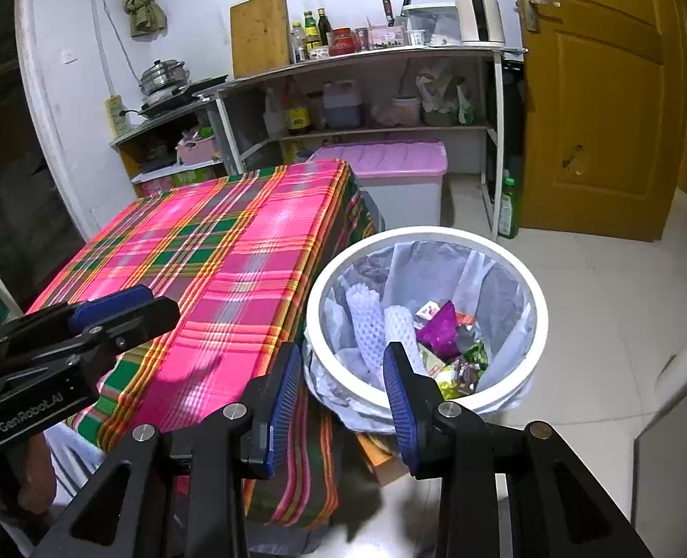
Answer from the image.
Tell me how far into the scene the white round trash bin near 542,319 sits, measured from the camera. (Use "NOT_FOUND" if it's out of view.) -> ~24.9 centimeters
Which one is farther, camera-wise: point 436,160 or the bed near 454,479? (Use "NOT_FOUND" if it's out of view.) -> NOT_FOUND
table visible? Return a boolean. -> true
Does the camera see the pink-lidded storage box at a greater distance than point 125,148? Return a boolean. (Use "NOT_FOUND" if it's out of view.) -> false
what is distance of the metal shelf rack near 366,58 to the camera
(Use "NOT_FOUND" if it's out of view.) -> ~81.0 centimeters
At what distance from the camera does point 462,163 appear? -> ~137.4 centimeters
